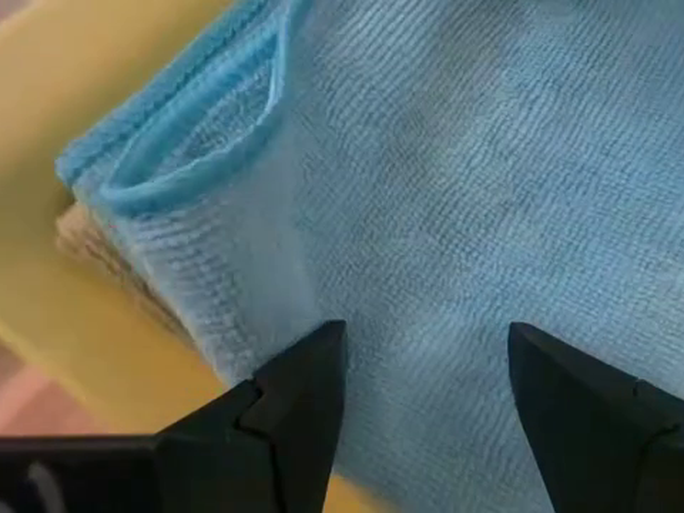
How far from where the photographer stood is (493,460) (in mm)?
112

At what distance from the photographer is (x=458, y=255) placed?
119 millimetres

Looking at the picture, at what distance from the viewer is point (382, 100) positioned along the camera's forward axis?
115mm

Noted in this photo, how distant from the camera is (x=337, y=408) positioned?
9.2cm

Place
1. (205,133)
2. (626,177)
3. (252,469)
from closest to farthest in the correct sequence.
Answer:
(252,469) → (205,133) → (626,177)

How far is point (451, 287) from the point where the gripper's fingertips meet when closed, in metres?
0.02

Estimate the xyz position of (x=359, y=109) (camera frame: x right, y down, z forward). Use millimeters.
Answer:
(5, -37, 115)

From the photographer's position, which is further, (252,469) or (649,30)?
(649,30)

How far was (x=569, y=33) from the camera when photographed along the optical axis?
0.12 meters

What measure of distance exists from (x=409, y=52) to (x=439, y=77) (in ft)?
0.03

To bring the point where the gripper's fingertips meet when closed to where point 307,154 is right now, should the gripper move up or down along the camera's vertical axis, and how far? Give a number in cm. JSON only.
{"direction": "up", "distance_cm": 4.5}

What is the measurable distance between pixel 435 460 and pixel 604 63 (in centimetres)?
11.6

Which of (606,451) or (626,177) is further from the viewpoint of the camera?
(626,177)

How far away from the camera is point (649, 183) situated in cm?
12.3

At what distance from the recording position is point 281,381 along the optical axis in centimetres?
7.5

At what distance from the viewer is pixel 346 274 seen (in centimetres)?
11.6

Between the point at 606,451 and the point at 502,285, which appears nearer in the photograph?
the point at 606,451

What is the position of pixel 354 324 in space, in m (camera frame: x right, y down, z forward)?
(0.003, 0.017, 0.115)

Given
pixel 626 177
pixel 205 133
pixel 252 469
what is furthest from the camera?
pixel 626 177

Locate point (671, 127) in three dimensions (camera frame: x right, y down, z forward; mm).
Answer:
(95, -37, 124)

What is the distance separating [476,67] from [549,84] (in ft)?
0.07

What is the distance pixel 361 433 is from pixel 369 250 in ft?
0.15

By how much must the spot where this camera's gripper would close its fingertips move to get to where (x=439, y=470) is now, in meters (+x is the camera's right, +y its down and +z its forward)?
(0.004, 0.034, 0.005)

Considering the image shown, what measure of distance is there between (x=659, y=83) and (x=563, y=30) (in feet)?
0.11

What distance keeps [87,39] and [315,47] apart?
49mm

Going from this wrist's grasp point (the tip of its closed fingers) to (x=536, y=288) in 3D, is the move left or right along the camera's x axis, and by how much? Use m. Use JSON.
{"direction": "right", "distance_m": 0.032}

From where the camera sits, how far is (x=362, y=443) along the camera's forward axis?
11.3cm
